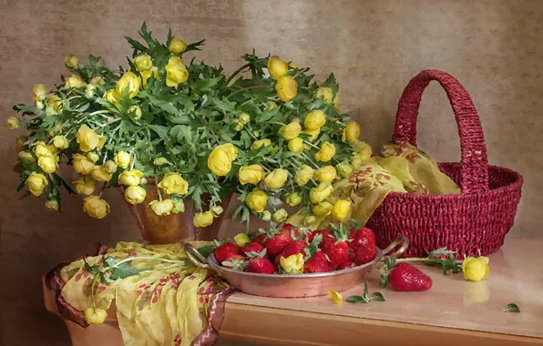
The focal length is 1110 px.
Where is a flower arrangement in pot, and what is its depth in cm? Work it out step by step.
Pixel: (186, 133)
Edges: (11, 127), (355, 138)
Span in pixels = √((355 − 11)² + (138 − 127)²) = 344 px
Real span ≈ 42.0 cm
Distance from the camera = focal length × real span ÷ span in pixels = 1110 × 42.0 ÷ 344 = 135.5 cm
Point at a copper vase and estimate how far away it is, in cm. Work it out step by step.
Pixel: (173, 221)
Edges: (132, 214), (220, 227)
Span in pixels = √((220 − 132)² + (227 − 214)²) = 89 px
Real span ≈ 11.4 cm
Distance from the camera = focal length × real span ÷ span in pixels = 1110 × 11.4 ÷ 89 = 142.2 cm
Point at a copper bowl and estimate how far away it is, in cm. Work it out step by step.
Pixel: (294, 280)
Edges: (194, 264), (407, 246)
Span in pixels = √((407 − 194)² + (264 − 246)²) = 214 px
Real span ≈ 24.5 cm
Distance from the camera = focal length × real span ÷ span in pixels = 1110 × 24.5 ÷ 214 = 127.1 cm
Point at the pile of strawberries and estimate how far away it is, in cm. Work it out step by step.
Pixel: (299, 242)
Edges: (215, 255), (373, 244)
Span in pixels = √((373 − 215)² + (255 − 244)²) = 158 px
Real span ≈ 18.5 cm
Distance from the camera = focal length × real span ÷ span in pixels = 1110 × 18.5 ÷ 158 = 130.0 cm
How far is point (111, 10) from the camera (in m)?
1.758
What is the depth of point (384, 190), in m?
1.384
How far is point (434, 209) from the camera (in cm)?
136.5
